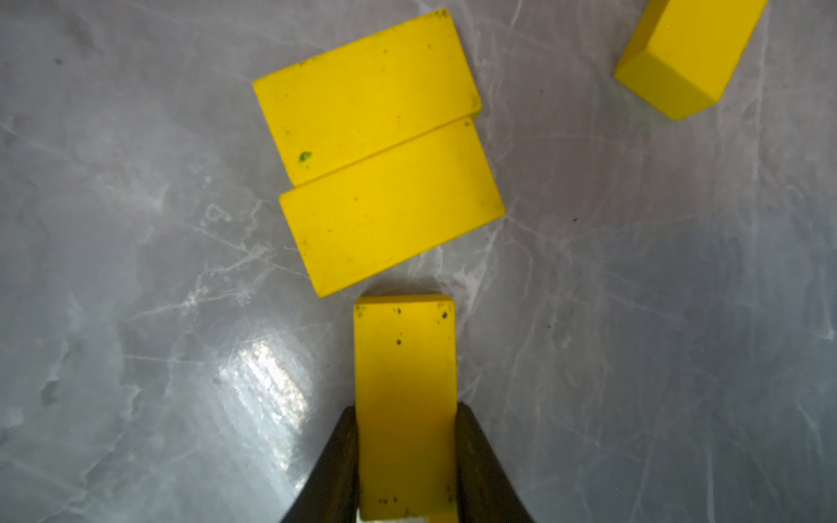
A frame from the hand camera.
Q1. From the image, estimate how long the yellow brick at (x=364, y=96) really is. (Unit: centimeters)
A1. Somewhere around 6.0 cm.

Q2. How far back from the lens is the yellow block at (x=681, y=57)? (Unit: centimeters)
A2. Somewhere near 9.6 cm.

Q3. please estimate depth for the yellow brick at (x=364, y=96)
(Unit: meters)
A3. Its depth is about 0.085 m.

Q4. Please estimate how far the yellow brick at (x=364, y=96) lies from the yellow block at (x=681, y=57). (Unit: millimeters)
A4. Around 104 mm.

